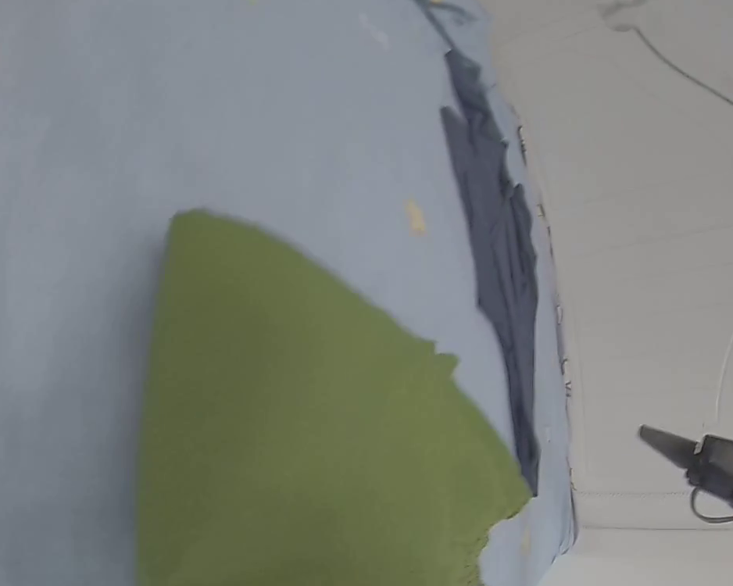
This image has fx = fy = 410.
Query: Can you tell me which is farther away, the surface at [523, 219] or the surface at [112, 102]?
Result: the surface at [523, 219]
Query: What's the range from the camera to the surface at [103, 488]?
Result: 101 millimeters
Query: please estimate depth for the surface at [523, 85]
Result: 1168 millimeters
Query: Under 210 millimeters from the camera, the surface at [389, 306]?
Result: no
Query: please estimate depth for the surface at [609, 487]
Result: 763 millimeters
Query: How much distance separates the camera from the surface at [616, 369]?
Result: 840 millimeters
